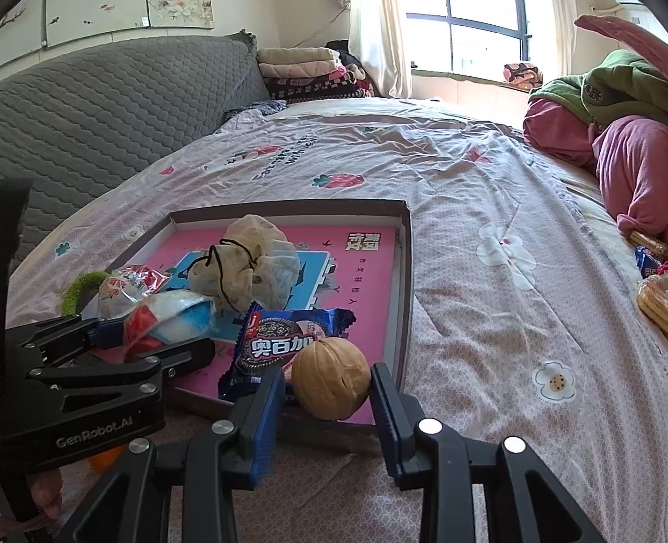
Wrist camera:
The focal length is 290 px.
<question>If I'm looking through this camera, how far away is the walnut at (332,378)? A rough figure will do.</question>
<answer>around 4 inches</answer>
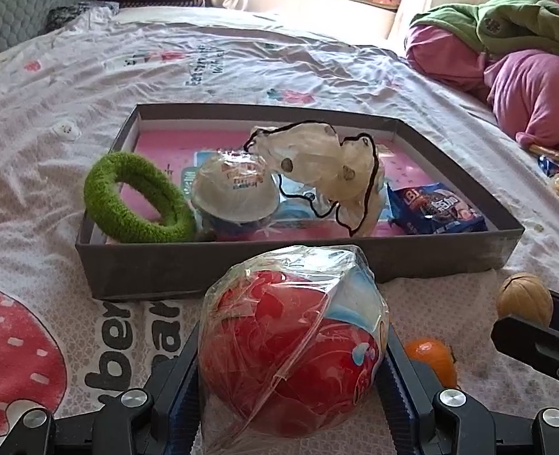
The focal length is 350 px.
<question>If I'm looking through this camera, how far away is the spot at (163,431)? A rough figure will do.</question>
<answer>around 3 inches</answer>
